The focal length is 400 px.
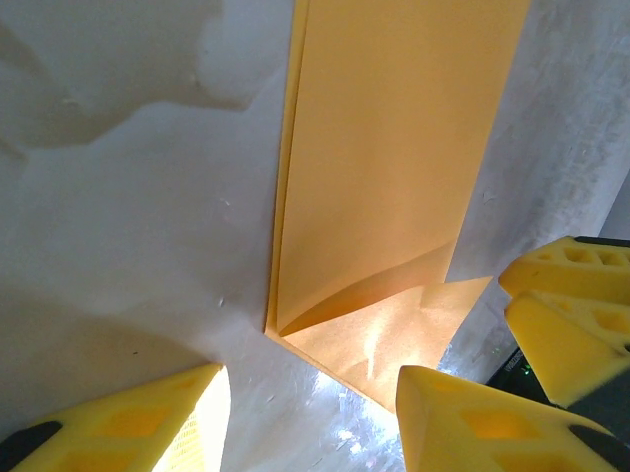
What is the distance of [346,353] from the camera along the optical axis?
0.438 ft

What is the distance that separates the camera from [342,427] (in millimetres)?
161

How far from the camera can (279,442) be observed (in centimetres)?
12.8

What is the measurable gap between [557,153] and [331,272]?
188mm

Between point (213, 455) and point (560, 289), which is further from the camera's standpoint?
point (560, 289)

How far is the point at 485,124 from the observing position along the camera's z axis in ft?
0.470

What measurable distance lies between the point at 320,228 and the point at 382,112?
33mm

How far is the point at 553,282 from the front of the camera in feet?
0.548

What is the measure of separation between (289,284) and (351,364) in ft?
0.185

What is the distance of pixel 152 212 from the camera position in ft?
0.214

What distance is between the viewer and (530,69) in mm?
152

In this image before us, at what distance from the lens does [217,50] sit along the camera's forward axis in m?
0.062

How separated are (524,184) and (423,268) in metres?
0.093

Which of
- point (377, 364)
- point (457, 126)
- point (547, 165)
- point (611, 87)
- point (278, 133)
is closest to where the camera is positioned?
point (278, 133)

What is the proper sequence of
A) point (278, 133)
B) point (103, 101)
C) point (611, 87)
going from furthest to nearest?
point (611, 87), point (278, 133), point (103, 101)

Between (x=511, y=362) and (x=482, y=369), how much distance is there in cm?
10.2

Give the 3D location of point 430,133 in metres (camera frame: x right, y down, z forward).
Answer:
(0.034, -0.031, 0.118)

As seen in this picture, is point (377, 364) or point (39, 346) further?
point (377, 364)

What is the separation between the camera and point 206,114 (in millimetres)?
65

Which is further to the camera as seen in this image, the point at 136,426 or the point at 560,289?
the point at 560,289

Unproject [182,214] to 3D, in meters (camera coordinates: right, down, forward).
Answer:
(-0.023, -0.004, 0.069)

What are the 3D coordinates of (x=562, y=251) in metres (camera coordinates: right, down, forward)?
(0.108, 0.007, 0.172)

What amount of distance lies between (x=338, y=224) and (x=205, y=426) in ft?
0.183
